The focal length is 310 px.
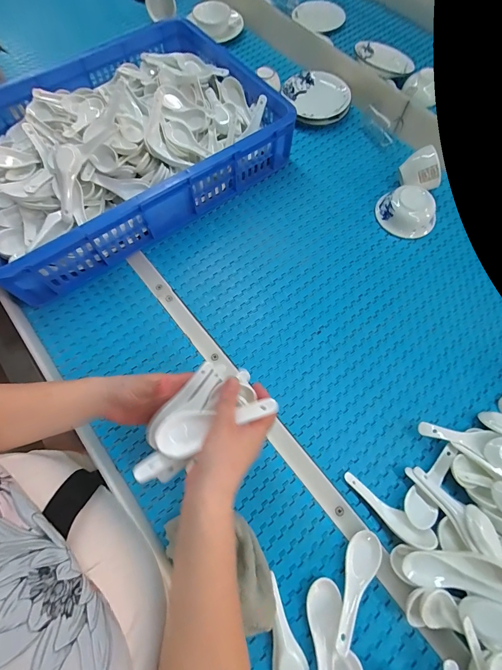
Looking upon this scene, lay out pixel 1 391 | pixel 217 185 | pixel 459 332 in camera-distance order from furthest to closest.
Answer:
pixel 217 185 > pixel 459 332 > pixel 1 391

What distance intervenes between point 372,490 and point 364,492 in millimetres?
15

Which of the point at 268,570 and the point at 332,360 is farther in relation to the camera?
the point at 332,360

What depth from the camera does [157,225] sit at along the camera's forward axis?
0.563 m

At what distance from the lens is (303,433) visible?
1.499 ft

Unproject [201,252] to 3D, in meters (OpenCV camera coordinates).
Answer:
(-0.092, -0.152, 0.574)

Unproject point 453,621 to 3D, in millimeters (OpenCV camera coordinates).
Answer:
(235, 333, 361)

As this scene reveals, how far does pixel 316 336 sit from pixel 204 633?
383 mm

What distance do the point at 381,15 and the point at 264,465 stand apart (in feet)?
3.946

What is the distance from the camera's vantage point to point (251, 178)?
628 millimetres

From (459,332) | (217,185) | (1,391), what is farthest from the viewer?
(217,185)

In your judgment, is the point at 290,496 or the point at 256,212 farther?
the point at 256,212

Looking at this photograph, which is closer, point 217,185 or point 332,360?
point 332,360

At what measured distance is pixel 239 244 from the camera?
581 millimetres

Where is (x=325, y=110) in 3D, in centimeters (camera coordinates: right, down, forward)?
(16.5, -49.7, 68.9)

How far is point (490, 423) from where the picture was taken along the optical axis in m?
0.443

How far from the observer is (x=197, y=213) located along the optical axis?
0.598m

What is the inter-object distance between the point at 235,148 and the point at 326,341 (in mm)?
366

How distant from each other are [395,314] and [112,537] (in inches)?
19.65

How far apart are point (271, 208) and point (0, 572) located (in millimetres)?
610

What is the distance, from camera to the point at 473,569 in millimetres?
364

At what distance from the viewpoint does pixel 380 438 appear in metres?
0.454

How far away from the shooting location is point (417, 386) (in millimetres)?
481
